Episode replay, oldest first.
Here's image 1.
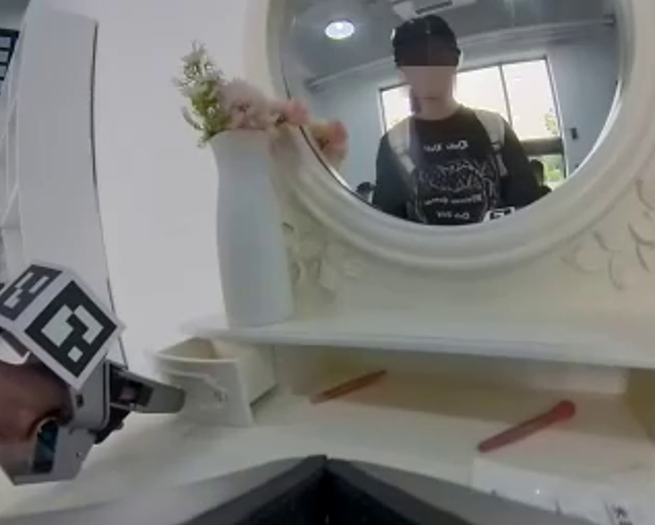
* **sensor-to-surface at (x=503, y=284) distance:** 31.0 centimeters
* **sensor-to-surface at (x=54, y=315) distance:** 17.6 centimeters
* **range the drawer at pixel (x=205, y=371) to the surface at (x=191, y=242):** 42.3 centimeters
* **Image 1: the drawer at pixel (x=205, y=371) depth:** 29.4 centimeters
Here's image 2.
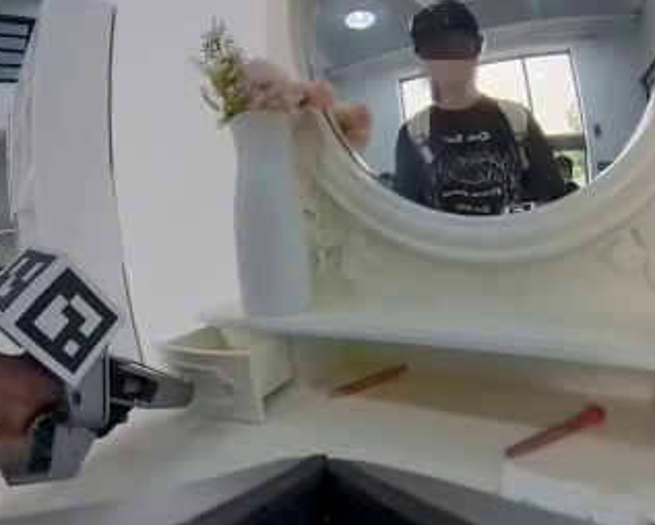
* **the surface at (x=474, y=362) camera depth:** 31.8 centimeters
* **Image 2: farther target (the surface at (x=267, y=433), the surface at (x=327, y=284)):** The surface at (x=327, y=284)
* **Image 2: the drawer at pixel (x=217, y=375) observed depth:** 28.6 centimeters
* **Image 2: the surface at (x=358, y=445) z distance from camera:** 23.4 centimeters
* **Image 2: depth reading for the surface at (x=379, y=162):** 38.9 centimeters
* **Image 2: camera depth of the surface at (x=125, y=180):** 87.2 centimeters
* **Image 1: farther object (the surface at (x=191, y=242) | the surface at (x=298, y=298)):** The surface at (x=191, y=242)
